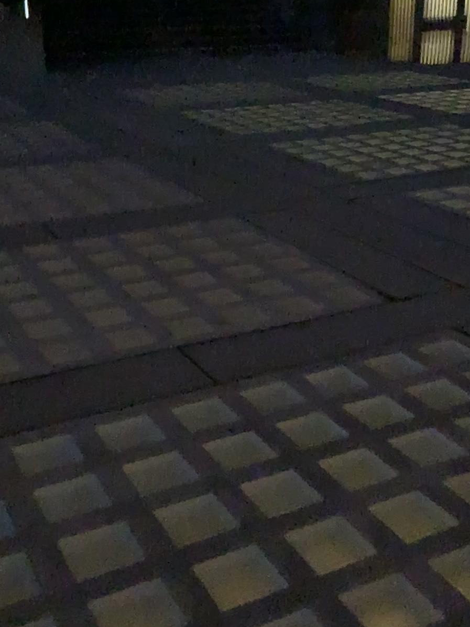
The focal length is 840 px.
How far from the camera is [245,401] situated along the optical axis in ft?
9.67

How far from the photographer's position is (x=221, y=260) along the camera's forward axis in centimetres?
436

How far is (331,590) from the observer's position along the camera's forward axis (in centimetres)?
202

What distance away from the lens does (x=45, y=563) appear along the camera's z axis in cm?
214

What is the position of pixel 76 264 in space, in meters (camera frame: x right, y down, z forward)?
(-0.81, -0.25, 4.33)

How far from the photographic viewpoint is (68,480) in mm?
2502

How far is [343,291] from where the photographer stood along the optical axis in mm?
3921

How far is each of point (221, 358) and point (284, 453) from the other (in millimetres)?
716

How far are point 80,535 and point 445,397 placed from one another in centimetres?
138

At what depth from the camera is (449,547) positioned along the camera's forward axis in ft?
7.11

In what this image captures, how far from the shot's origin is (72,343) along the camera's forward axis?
11.3 ft

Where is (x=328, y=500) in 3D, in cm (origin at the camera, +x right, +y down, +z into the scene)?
(27, 54, 239)

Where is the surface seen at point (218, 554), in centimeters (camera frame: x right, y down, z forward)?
(-4, 63, 216)

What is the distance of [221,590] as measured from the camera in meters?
2.04
